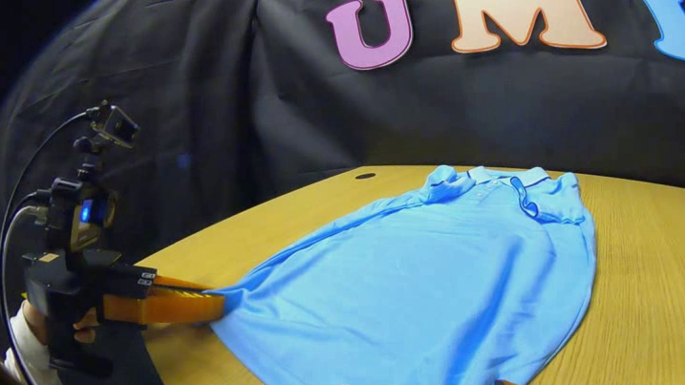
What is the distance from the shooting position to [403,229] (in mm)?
393

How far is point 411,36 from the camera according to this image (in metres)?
0.695

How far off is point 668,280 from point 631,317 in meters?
0.092

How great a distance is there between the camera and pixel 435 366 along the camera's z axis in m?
0.156

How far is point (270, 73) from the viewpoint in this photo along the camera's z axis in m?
1.030

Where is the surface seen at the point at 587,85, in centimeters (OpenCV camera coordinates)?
(48.9, -31.2, 47.7)

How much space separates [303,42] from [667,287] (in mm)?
1093

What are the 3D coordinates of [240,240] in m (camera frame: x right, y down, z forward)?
(-0.188, 0.087, 0.529)

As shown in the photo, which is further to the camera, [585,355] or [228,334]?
[228,334]

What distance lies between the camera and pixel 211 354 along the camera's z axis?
227 mm

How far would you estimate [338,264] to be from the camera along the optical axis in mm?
337

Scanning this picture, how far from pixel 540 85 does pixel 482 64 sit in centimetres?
14.4

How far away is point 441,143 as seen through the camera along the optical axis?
76.0cm

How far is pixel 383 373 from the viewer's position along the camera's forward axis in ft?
0.547

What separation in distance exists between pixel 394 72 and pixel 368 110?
0.486ft

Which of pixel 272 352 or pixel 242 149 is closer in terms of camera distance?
pixel 272 352

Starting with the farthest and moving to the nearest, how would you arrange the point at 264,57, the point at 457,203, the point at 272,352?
1. the point at 264,57
2. the point at 457,203
3. the point at 272,352

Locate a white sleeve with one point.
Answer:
(27, 342)
